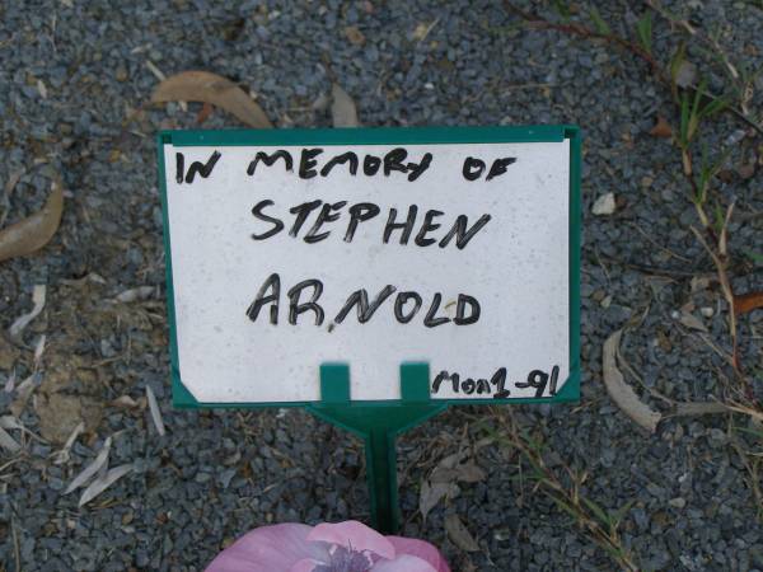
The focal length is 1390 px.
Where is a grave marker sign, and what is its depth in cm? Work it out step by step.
Position in the image: (373, 271)
Opposite edges: (167, 267), (575, 271)
Span in pixels = sqrt((575 - 167)**2 + (271 - 267)**2) = 408 px
Real span ~ 15.2 cm
Depth = focal length * real span / span in pixels = 1390 * 15.2 / 408 = 51.8 cm
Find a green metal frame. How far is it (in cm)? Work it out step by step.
Position in the image: (413, 376)
Opposite edges: (375, 525), (413, 129)
Span in pixels = sqrt((413 - 375)**2 + (525 - 129)**2) = 398 px
Real span ~ 15.0 cm
Depth = focal length * real span / span in pixels = 1390 * 15.0 / 398 = 52.4 cm
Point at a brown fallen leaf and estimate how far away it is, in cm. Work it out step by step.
Position in the image: (211, 95)
Opposite edges: (162, 81), (272, 125)
Span in pixels = sqrt((272 - 162)**2 + (125 - 81)**2) = 118 px
Real span ~ 5.2 cm
Depth = focal length * real span / span in pixels = 1390 * 5.2 / 118 = 61.3 cm
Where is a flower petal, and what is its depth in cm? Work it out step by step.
Position in the image: (354, 538)
Opposite edges: (313, 529), (393, 547)
Span in pixels = sqrt((393 - 313)**2 + (547 - 529)**2) = 82 px
Real span ~ 3.0 cm
Depth = focal length * real span / span in pixels = 1390 * 3.0 / 82 = 50.9 cm
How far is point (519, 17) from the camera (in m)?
0.613
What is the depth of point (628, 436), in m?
0.598
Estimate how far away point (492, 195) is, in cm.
51.1
